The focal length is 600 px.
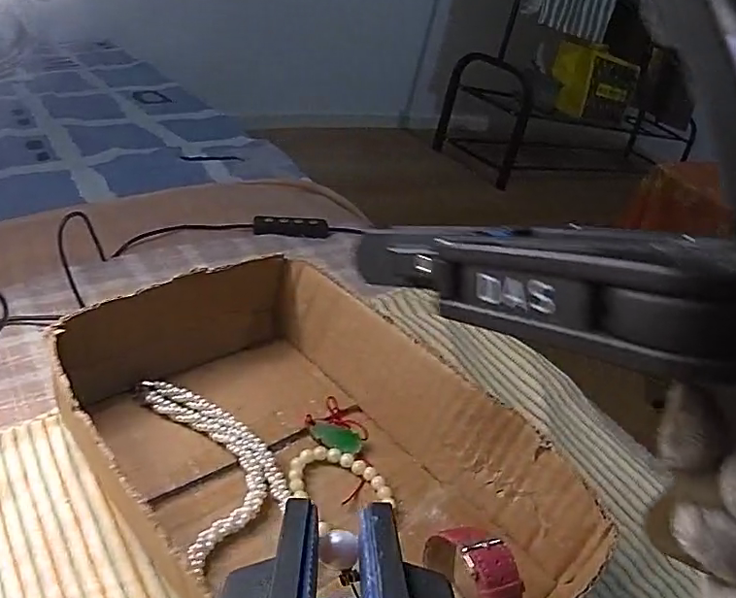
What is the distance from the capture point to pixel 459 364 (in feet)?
1.384

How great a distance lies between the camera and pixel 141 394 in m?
0.318

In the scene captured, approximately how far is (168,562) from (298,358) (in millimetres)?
192

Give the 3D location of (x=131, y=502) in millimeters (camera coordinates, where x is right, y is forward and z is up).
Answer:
(-93, 213, -79)

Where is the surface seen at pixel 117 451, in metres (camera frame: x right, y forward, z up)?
(-0.132, 0.289, -0.079)

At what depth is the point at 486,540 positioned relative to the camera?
228 mm

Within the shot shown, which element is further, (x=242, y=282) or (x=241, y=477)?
(x=242, y=282)

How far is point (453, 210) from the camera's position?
5.320 feet

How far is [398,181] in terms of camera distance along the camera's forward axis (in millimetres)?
1723

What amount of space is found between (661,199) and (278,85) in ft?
3.957

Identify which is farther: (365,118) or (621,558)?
(365,118)

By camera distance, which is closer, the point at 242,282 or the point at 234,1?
the point at 242,282

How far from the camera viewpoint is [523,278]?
0.113 meters

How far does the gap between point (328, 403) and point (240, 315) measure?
0.081 m

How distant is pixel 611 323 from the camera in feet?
0.327

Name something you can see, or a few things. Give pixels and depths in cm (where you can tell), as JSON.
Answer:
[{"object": "white pearl necklace", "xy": [256, 460]}, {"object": "red watch", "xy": [491, 581], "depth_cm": 20.9}, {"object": "small pearl earring", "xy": [338, 548]}, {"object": "green pendant", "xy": [336, 440], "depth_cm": 32.9}, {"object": "shallow cardboard box", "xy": [486, 415], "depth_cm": 30.8}]

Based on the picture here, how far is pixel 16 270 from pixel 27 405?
15.9cm

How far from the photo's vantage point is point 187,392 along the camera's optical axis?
326 mm
